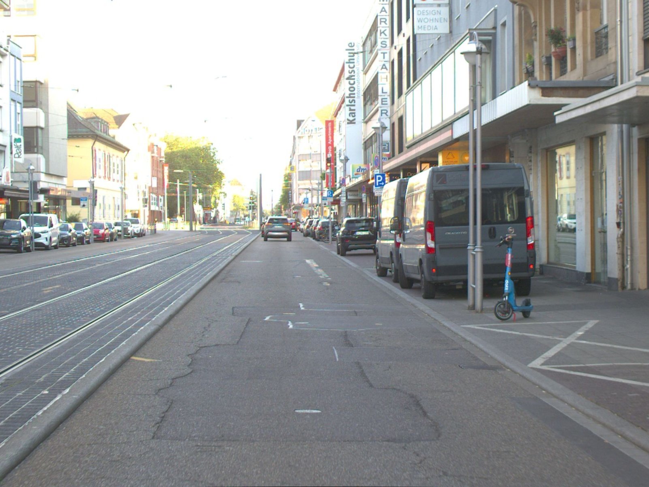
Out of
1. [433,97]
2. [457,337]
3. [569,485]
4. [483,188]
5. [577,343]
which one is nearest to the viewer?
[569,485]

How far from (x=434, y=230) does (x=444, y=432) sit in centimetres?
1602

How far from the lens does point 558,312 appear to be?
861 inches

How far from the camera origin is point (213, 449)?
9141 mm

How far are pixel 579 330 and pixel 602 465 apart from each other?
32.8 feet

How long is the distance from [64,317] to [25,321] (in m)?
0.96

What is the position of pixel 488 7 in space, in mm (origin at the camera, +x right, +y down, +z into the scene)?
(5379, -7684, 45612)

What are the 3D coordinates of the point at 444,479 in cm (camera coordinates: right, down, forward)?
(71, 138, 822)

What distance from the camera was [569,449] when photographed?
30.8 feet

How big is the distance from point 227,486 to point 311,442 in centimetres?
161

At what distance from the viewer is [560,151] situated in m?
34.4

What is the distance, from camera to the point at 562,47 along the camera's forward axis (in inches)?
1348

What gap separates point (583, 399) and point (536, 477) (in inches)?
144

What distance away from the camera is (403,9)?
7855 cm

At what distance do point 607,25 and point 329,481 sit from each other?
2274 cm

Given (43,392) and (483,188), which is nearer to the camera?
(43,392)

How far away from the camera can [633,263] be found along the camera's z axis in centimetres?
2663

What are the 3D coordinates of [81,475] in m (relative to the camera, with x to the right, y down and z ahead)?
(-1.44, 1.37, 8.23)

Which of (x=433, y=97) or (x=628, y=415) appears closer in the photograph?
(x=628, y=415)

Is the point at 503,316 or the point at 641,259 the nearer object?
the point at 503,316

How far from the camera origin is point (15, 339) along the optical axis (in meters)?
16.4

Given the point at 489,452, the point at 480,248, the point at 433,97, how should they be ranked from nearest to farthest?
the point at 489,452, the point at 480,248, the point at 433,97

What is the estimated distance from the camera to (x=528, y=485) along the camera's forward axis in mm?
8154
